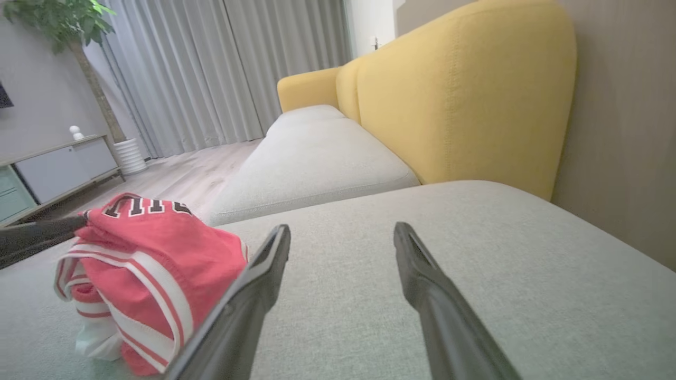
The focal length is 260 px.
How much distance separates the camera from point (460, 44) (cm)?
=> 49.8
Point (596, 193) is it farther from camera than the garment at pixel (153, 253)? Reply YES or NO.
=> YES
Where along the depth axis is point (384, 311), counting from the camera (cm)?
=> 23.7
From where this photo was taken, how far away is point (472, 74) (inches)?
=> 19.9
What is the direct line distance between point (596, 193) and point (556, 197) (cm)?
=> 10.5
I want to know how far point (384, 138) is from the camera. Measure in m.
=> 1.034
